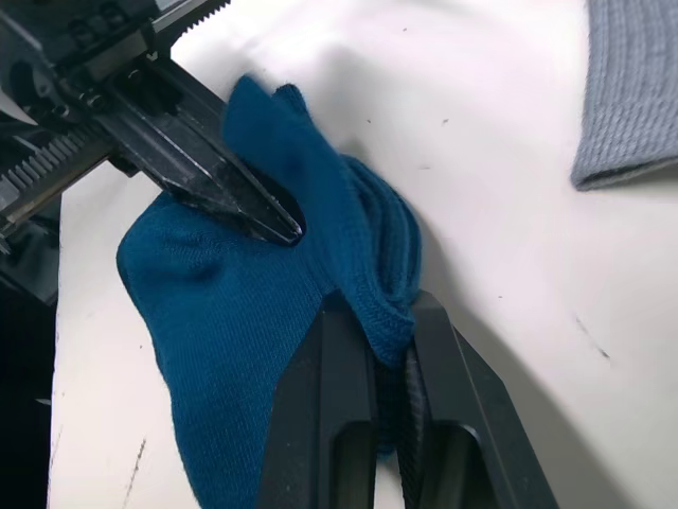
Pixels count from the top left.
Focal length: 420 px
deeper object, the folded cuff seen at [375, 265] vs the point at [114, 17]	point at [114, 17]
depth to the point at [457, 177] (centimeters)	11.7
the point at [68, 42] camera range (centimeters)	10.5
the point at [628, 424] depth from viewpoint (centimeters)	7.6
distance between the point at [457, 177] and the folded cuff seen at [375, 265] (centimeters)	4.6
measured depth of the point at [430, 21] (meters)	0.159
